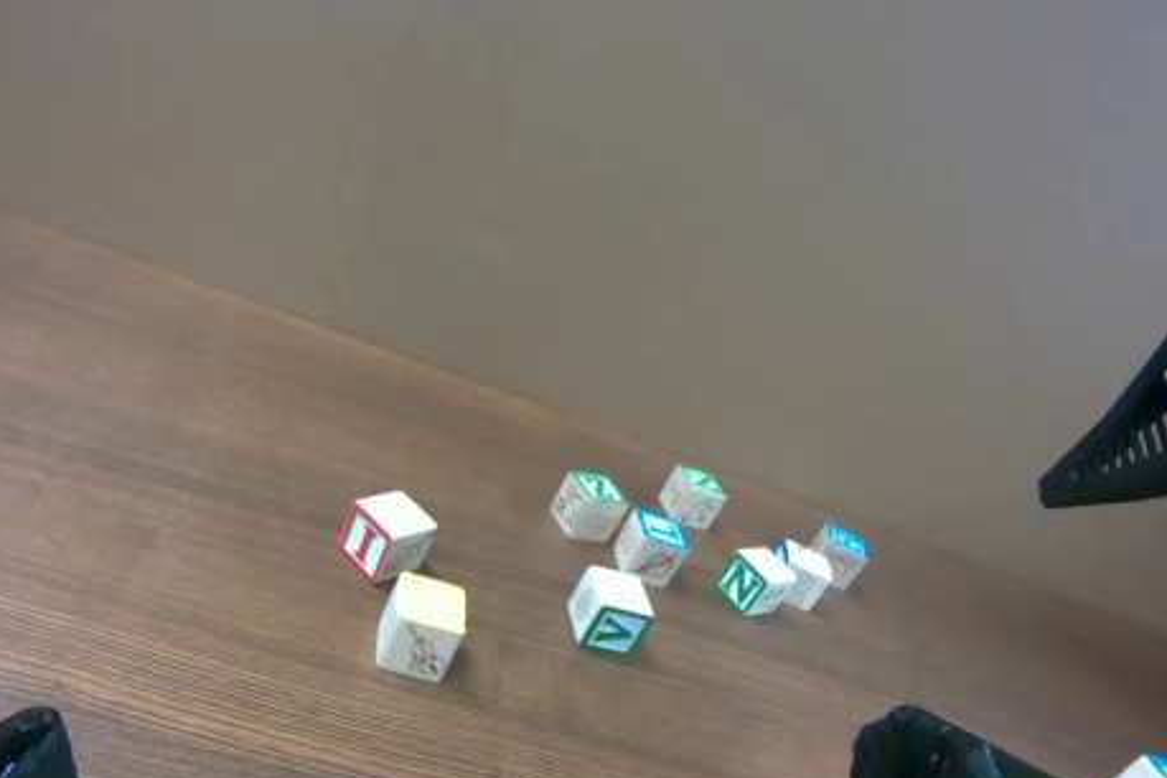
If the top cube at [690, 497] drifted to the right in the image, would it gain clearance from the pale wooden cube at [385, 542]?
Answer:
Yes.
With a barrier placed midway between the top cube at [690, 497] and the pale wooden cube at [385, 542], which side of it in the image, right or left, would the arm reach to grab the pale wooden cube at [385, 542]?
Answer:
Left.
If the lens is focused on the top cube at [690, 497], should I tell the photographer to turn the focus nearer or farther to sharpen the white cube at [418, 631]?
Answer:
Nearer.
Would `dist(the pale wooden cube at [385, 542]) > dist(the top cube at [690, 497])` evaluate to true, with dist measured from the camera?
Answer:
No.
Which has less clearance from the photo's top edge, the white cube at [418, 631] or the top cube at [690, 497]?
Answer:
The top cube.
